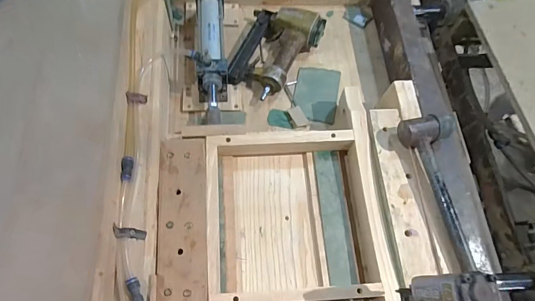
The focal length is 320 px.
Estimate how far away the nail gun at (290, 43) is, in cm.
68.1
